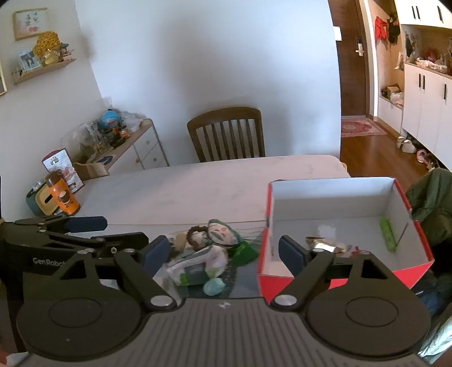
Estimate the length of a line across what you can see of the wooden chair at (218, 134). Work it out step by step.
Physical span ≈ 40.5 cm
Opposite edges: (190, 137), (262, 130)
Span in pixels = sqrt((262 - 190)^2 + (137 - 130)^2) = 72 px
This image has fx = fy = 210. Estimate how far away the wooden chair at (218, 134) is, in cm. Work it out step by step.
Depth = focal length * physical span / span in pixels = 210 * 40.5 / 72 = 118.1 cm
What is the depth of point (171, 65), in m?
0.994
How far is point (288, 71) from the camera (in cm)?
97.8
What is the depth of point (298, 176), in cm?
57.8
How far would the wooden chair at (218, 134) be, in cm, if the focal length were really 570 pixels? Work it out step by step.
Depth = focal length * physical span / span in pixels = 570 * 40.5 / 72 = 320.6 cm
